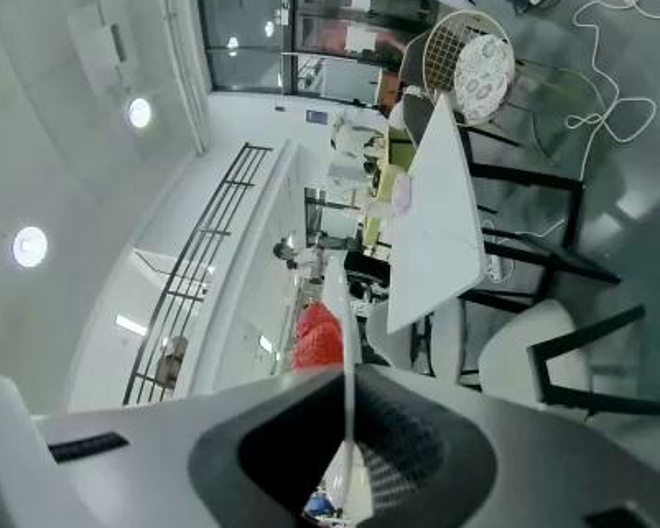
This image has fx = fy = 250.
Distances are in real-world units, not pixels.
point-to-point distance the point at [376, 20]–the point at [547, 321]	5.1 m
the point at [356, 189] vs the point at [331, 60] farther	the point at [331, 60]
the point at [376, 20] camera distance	3.2 m
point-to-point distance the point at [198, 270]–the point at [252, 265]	1.0 m
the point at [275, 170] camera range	5.1 m
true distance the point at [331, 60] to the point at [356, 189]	3.4 m
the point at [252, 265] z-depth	4.1 m
